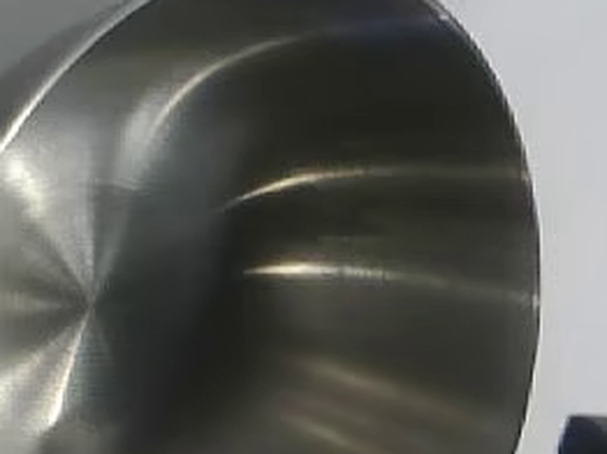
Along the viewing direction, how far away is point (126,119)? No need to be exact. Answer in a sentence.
The depth of point (126,119) is 356 mm.
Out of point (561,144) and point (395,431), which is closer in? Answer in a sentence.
When point (561,144) and point (395,431) are compared by distance to the camera, the closer is point (395,431).
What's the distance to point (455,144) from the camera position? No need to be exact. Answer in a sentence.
From where the picture was taken, point (455,144) is about 338 mm away.
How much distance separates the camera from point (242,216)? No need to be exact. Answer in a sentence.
The range from the camera to point (242,216) is 382 mm.
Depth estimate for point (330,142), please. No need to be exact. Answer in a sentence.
The z-distance from the camera to point (330,142) is 359 mm.
